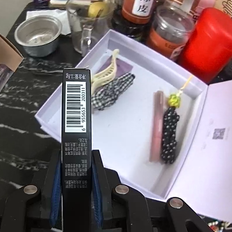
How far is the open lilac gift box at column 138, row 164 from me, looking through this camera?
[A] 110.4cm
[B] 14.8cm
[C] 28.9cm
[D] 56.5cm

[C] 28.9cm

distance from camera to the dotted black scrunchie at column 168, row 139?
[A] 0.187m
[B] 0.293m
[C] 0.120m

[B] 0.293m

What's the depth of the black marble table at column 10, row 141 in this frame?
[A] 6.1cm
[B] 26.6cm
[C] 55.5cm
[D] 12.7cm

[B] 26.6cm

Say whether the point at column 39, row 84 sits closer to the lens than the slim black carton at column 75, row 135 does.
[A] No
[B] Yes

[A] No

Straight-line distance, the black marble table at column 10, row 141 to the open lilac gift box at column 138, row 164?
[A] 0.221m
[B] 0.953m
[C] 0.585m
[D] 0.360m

[A] 0.221m

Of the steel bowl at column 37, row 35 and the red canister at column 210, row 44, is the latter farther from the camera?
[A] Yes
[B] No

[B] No

